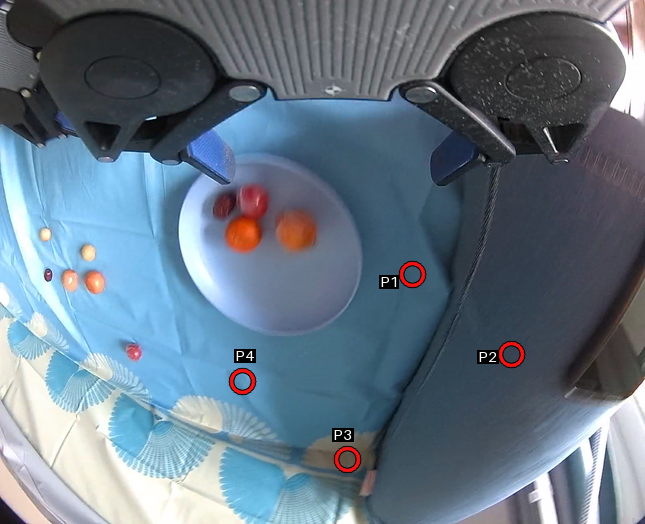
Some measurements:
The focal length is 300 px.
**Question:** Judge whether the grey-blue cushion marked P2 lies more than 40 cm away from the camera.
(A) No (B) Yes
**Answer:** (A)

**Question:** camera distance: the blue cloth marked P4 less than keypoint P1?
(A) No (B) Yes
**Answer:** (A)

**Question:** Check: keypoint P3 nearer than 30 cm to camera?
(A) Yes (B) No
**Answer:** (B)

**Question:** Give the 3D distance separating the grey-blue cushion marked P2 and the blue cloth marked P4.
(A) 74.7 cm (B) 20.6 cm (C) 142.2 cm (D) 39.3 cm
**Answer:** (D)

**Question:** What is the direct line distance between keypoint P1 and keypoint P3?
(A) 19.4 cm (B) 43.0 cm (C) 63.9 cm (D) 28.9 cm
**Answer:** (B)

